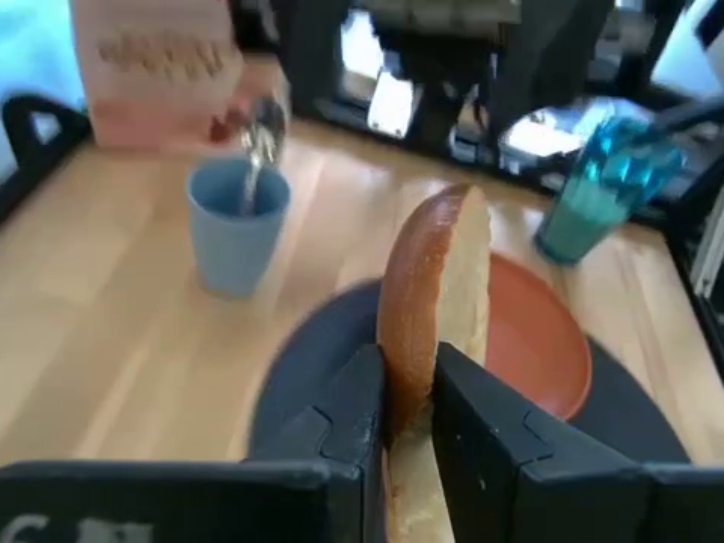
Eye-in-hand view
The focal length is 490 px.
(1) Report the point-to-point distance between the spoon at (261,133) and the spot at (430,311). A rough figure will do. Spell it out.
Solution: thirty-one centimetres
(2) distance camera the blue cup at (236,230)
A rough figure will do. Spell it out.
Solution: thirty-five centimetres
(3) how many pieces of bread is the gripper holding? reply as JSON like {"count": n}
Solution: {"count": 1}
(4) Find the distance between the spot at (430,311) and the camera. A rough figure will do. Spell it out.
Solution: ten centimetres
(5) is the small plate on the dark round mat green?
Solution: No, it's orange-red.
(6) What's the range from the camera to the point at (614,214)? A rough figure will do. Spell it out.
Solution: fifty centimetres
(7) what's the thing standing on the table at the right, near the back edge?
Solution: It's a shiny, see-through teal cup or glass.
